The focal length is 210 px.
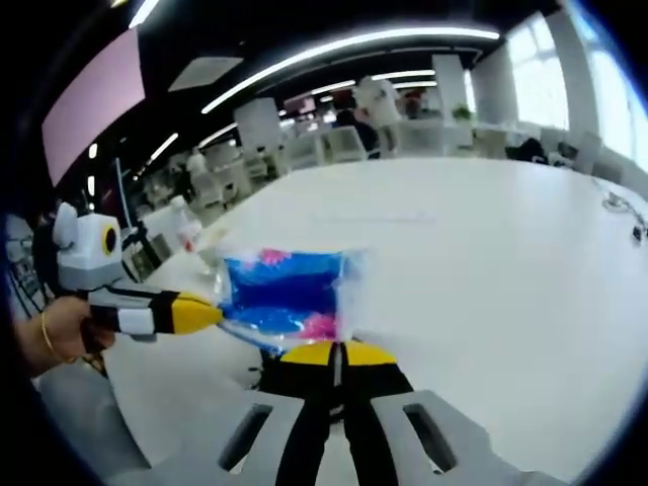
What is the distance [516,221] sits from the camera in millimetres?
316

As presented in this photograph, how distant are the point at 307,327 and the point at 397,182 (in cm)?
57.0

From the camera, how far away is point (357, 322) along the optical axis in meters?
0.24

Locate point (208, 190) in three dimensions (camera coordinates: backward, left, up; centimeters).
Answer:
(-272.9, 186.9, 83.6)

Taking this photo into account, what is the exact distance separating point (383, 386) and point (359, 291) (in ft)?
0.72

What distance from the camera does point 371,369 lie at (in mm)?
77

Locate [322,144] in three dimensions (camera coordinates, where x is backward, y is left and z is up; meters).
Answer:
(-2.848, 0.163, 1.480)

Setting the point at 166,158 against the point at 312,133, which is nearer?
the point at 312,133

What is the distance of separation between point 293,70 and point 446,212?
5.45 m

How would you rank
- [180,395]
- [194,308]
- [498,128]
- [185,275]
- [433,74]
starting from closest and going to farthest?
[194,308], [180,395], [185,275], [498,128], [433,74]

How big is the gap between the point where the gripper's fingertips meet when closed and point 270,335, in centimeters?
6.2

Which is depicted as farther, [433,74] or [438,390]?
[433,74]

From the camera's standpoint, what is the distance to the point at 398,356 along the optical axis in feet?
0.62

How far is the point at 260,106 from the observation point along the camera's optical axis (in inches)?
173.52

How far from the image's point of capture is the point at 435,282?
26.0 centimetres

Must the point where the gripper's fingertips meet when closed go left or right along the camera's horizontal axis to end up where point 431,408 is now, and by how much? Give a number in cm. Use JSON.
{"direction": "right", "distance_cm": 1.9}

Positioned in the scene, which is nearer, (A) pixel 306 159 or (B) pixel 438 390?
(B) pixel 438 390

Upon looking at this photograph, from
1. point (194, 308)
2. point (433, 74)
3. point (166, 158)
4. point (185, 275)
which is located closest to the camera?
point (194, 308)

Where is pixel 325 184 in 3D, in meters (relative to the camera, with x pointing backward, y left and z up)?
(-0.751, 0.030, 0.224)

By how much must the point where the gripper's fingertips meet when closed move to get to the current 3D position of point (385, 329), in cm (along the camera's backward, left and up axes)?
(-9.5, -4.6, -3.7)

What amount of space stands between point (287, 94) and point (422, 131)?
14.035 feet

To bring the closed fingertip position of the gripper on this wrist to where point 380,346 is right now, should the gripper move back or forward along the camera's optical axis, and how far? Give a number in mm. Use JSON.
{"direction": "forward", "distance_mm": 79}

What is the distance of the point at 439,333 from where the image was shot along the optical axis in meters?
0.20

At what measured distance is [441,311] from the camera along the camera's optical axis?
0.727 feet

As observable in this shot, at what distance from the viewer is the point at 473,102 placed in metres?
3.45

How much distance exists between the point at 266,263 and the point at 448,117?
18.463ft
